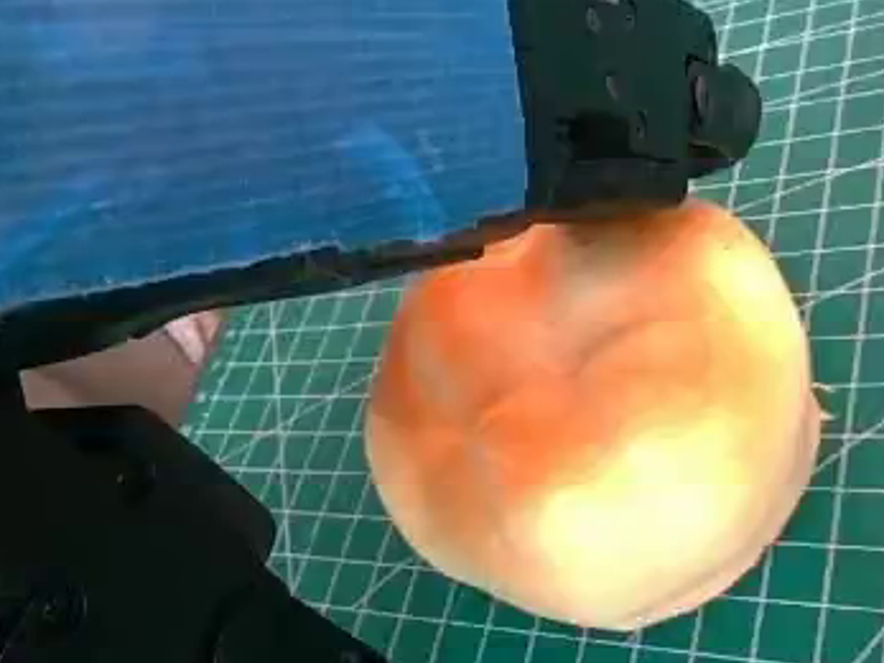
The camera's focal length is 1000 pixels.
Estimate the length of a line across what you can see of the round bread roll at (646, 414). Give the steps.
Physical size ≈ 6.8 cm
Endpoints: (373, 469), (810, 382)
Size in pixels = √((810 − 373)² + (469 − 382)²) = 446 px
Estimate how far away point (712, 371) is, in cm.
13.7
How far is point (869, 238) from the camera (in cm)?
18.7
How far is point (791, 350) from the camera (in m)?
0.145
